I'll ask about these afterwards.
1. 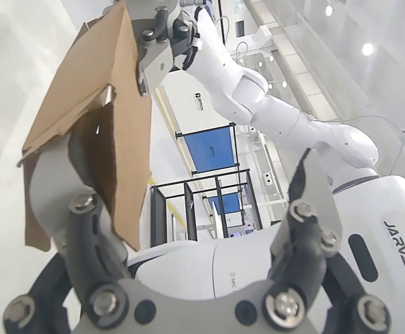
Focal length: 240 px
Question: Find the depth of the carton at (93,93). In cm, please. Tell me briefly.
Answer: Looks like 10.2 centimeters.

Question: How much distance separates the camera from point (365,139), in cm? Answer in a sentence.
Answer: Its depth is about 52.7 centimeters.

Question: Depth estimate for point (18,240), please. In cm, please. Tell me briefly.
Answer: 28.0 centimeters or so.

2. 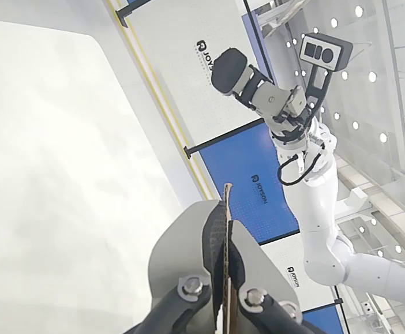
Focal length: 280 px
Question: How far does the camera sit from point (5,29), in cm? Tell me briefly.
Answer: Maybe 37.7 centimeters.

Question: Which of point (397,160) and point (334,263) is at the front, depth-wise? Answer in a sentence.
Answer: Point (334,263) is closer.

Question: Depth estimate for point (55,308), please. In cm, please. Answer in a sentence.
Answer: It's 26.2 centimeters away.

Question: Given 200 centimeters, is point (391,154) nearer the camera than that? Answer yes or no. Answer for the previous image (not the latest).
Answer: no

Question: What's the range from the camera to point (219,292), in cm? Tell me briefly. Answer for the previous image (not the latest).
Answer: Roughly 45.6 centimeters.

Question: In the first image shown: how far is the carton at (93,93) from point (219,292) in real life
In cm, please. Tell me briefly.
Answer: About 45.1 centimeters.

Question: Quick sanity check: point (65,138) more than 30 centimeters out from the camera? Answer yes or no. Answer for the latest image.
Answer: yes

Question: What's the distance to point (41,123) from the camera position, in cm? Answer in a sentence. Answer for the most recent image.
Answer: That's 37.0 centimeters.

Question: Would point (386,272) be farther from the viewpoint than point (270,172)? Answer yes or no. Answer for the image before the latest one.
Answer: no

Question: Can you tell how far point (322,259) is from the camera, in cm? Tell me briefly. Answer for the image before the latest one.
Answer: Depth: 7.5 centimeters.

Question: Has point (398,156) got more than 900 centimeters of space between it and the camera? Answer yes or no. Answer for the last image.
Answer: no

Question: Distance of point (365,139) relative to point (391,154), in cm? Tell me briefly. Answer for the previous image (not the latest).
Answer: About 448.6 centimeters.

